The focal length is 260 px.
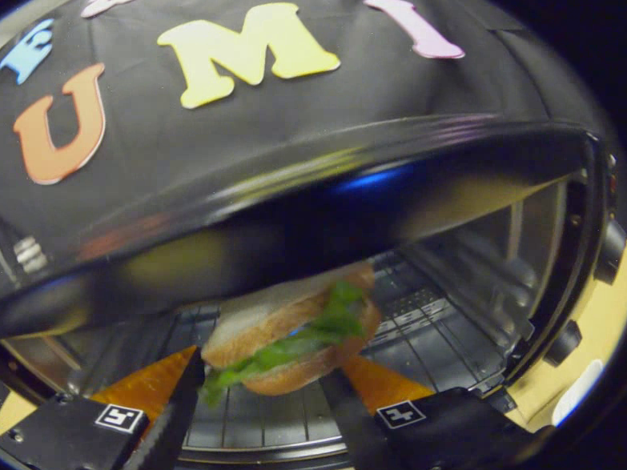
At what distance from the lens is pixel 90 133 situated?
13.49 inches

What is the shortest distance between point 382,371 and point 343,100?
53.2 centimetres

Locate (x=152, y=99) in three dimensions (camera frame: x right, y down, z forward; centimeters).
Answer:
(-29.9, -32.5, 37.8)

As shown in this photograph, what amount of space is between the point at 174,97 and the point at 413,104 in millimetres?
511

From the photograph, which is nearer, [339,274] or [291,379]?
[291,379]

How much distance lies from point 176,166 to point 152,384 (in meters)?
0.459

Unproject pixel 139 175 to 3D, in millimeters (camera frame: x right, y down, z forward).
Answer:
(-323, -138, 398)

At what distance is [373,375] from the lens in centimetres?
9.9

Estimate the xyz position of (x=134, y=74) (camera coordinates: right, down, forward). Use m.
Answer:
(-0.344, -0.409, 0.345)

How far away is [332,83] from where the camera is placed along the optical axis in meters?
0.453

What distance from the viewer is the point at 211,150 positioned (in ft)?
1.459

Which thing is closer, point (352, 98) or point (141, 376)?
point (141, 376)

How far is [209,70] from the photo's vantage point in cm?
39.6

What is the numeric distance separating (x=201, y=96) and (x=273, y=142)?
184 millimetres

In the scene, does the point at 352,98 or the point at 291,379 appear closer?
the point at 291,379

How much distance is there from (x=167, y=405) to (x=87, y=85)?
0.671m

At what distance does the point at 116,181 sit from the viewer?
380 mm

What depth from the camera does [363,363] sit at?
11.1cm

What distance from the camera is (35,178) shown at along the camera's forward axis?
0.948 ft

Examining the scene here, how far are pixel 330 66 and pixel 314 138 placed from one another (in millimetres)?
195

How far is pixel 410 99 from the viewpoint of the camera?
0.480 metres
